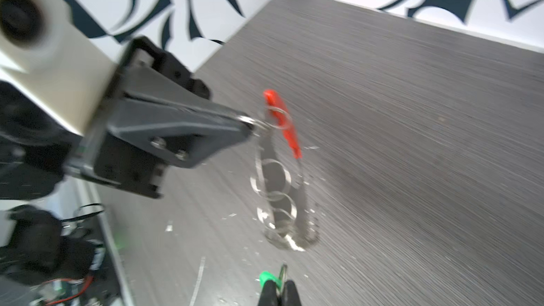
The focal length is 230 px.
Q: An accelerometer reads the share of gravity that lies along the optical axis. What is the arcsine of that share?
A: 52 degrees
